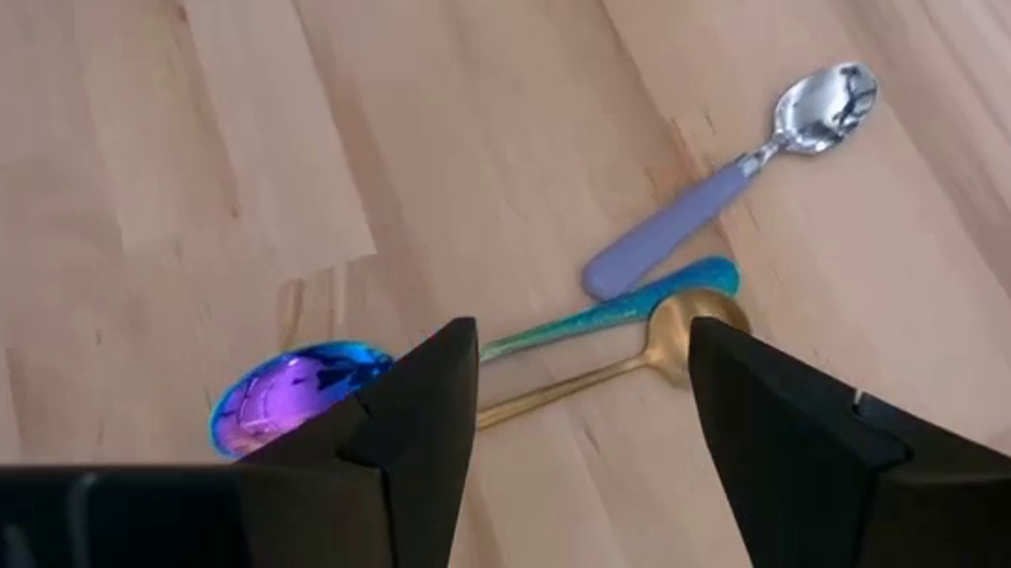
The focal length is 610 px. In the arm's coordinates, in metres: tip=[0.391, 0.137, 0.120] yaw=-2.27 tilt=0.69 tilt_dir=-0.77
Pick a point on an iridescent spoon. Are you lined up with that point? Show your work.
Iridescent spoon: pixel (298, 398)
Going straight down, the gripper lands at: (540, 394)
Error right in the picture ≈ -0.082 m
Error up in the picture ≈ -0.005 m
Picture right, in the arm's axes = (cos(yaw), sin(yaw)) = (cos(-2.27), sin(-2.27)) = (-0.644, -0.765)
Picture up, in the arm's axes = (-sin(yaw), cos(yaw)) = (0.765, -0.644)
Move = error right × picture right + error up × picture up = -0.082 × (-0.644, -0.765) + (-0.005) × (0.765, -0.644) = (0.049, 0.066) m
Goal = tip + move = (0.391, 0.137) + (0.049, 0.066) = (0.440, 0.203) m
Length of the move = √(0.049² + 0.066²) = 0.082 m
Lined up (within 0.02 m)? 0.082 ≥ 0.02, so no
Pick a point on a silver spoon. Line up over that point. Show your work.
Silver spoon: pixel (821, 107)
Going straight down, the gripper lands at: (540, 394)
Error right in the picture ≈ 0.123 m
Error up in the picture ≈ 0.123 m
Picture right, in the arm's axes = (cos(yaw), sin(yaw)) = (cos(-2.27), sin(-2.27)) = (-0.644, -0.765)
Picture up, in the arm's axes = (-sin(yaw), cos(yaw)) = (0.765, -0.644)
Move = error right × picture right + error up × picture up = 0.123 × (-0.644, -0.765) + 0.123 × (0.765, -0.644) = (0.015, -0.173) m
Goal = tip + move = (0.391, 0.137) + (0.015, -0.173) = (0.406, -0.036) m
Length of the move = √(0.015² + (-0.173)²) = 0.174 m
Lined up to begin with (within 0.02 m)? 0.174 ≥ 0.02, so no
